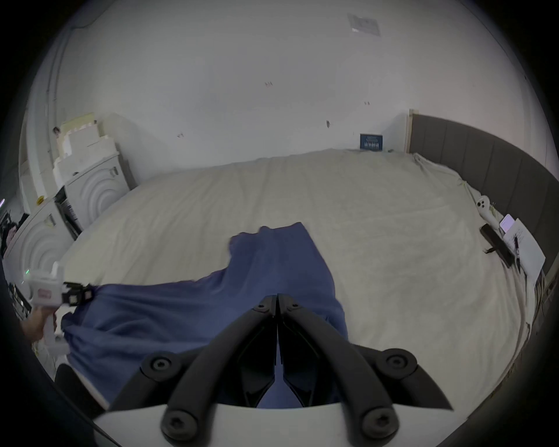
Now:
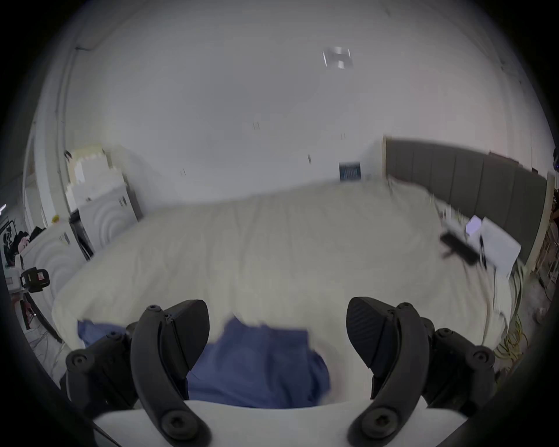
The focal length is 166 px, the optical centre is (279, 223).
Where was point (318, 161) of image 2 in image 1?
[337, 126]
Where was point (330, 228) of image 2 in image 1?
[365, 200]
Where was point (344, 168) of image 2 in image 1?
[365, 137]
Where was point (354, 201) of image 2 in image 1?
[384, 173]
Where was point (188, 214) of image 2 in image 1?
[184, 180]
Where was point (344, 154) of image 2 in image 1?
[365, 124]
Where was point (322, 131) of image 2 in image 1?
[344, 94]
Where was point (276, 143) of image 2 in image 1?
[291, 102]
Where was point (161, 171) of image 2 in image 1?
[156, 134]
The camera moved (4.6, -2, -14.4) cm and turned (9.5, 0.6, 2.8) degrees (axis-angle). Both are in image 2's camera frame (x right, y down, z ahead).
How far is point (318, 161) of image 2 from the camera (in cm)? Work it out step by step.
Same point in image 1: (337, 126)
Lens distortion: too large to triangulate
Estimated depth ≈ 112.8 cm
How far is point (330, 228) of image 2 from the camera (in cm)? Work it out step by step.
Same point in image 1: (365, 200)
Lens distortion: too large to triangulate
Estimated depth ≈ 56.1 cm
